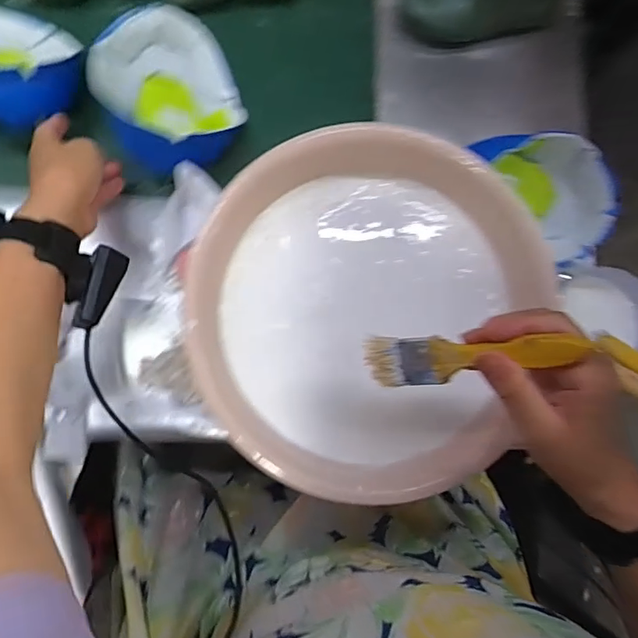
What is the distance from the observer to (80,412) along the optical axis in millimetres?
495

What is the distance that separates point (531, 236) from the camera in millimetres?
427

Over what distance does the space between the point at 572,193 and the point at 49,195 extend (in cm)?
49.8

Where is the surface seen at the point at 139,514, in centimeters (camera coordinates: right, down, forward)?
(-20.2, 22.0, 56.5)

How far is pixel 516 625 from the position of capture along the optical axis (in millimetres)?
302

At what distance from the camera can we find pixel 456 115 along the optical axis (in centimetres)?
58.4

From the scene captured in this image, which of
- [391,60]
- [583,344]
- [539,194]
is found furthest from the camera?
[391,60]

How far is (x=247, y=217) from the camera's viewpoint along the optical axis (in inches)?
17.43

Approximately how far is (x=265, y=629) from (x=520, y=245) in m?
0.373

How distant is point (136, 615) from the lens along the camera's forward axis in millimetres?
479

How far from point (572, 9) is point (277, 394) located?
559 mm

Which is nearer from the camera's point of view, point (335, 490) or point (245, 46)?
point (335, 490)

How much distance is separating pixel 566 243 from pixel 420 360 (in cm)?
29.4

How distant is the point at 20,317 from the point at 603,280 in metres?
0.526

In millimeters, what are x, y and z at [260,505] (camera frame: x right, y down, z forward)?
(-64, 207, 556)

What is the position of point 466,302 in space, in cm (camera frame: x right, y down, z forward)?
(13.6, -1.5, 46.4)

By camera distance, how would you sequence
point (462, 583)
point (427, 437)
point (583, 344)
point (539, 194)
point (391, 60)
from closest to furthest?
point (583, 344) < point (462, 583) < point (427, 437) < point (539, 194) < point (391, 60)

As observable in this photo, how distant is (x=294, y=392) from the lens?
18.38 inches

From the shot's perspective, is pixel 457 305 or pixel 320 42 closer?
pixel 457 305

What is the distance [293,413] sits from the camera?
465 millimetres

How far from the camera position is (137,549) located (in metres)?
0.526

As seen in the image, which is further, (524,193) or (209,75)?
(209,75)

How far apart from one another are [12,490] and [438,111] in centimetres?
54.8
